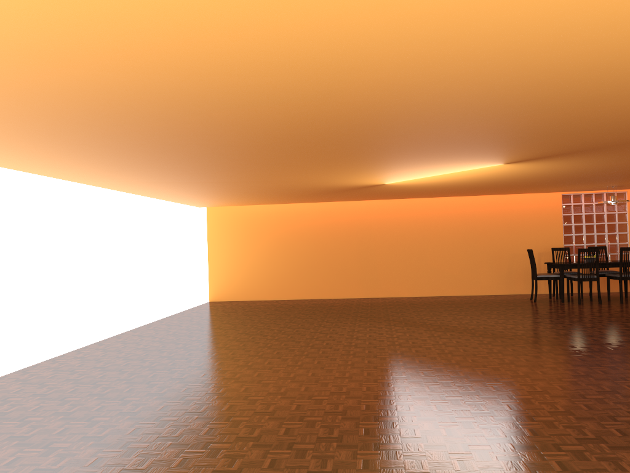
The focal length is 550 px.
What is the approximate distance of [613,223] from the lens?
937cm

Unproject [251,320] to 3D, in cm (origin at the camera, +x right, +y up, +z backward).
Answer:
(-84, -112, -730)

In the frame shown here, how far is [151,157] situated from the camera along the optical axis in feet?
14.1

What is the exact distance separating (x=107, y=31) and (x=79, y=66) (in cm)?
40

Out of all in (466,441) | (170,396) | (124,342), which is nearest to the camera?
(466,441)

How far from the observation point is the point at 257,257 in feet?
32.8

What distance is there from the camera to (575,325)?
19.7 ft

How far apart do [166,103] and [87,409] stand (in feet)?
6.57

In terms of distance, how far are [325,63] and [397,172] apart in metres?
3.66

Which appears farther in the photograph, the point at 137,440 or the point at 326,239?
the point at 326,239

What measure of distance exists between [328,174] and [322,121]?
2481 millimetres

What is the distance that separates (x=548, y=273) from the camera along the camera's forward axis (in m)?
8.65

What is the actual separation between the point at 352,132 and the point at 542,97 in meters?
1.20

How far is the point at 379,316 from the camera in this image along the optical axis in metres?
7.30

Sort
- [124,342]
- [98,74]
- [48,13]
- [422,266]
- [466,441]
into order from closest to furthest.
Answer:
[48,13] → [98,74] → [466,441] → [124,342] → [422,266]

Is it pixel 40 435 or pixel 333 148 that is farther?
pixel 333 148

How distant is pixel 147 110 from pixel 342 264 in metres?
7.21

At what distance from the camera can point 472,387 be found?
364 cm

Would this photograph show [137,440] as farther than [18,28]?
Yes

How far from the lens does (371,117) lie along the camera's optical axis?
320cm

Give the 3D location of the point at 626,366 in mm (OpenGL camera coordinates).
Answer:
(2321, -966, -4071)

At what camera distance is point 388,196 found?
877 centimetres

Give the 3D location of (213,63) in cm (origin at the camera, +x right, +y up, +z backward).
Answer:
(-40, 68, -217)
